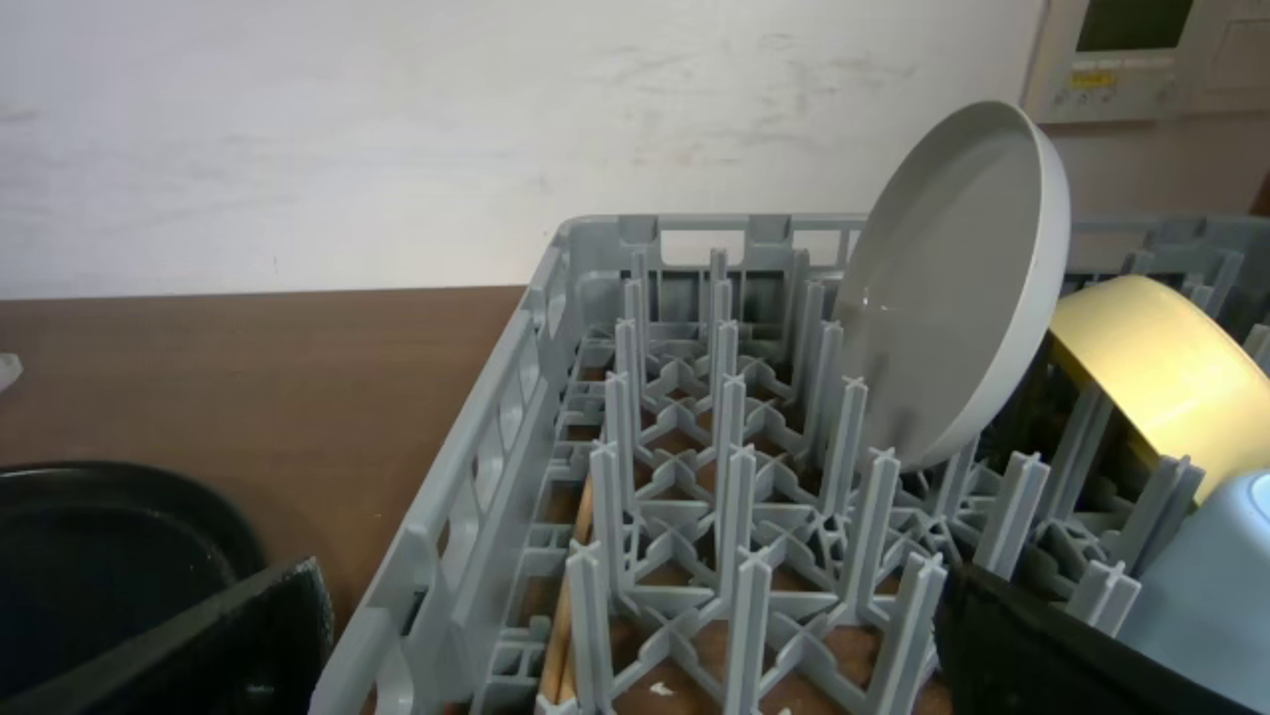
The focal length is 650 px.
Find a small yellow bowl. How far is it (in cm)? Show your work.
Location: (1140, 344)
Endpoints: (1127, 417), (1222, 330)
Apparent size = sqrt((1222 - 1127)**2 + (417 - 330)**2) = 129 px
Physical size ~ 5.2 cm
Depth = focal length * physical size / apparent size = 650 * 5.2 / 129 = 26.2 cm
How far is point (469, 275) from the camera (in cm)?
62.7
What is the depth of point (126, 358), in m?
0.526
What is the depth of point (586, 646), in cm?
22.1
